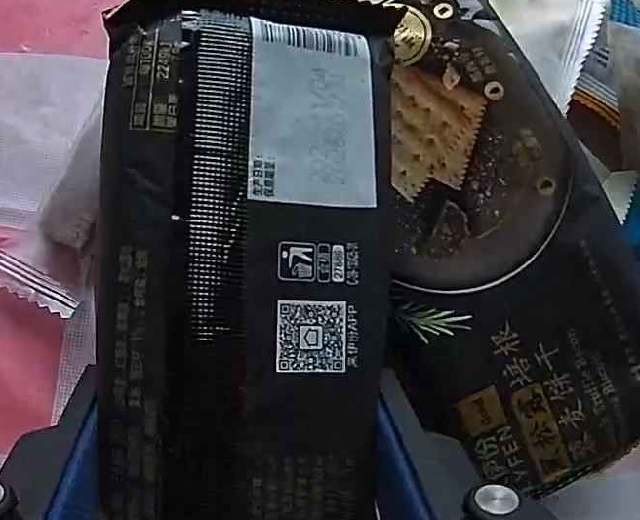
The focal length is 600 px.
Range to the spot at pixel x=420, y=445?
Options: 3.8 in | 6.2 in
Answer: 3.8 in
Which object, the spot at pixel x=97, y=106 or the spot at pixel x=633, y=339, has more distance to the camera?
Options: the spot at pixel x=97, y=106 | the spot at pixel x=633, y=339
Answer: the spot at pixel x=97, y=106
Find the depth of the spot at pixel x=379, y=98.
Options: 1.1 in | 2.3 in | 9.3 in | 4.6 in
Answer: 4.6 in
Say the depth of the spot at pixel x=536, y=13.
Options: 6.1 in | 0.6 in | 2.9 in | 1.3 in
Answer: 6.1 in
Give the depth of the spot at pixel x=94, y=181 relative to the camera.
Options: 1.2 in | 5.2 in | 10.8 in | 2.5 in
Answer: 5.2 in
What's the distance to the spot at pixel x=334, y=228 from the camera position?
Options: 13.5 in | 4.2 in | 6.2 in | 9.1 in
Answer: 4.2 in
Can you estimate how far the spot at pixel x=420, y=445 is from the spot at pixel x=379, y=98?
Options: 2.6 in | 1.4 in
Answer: 2.6 in
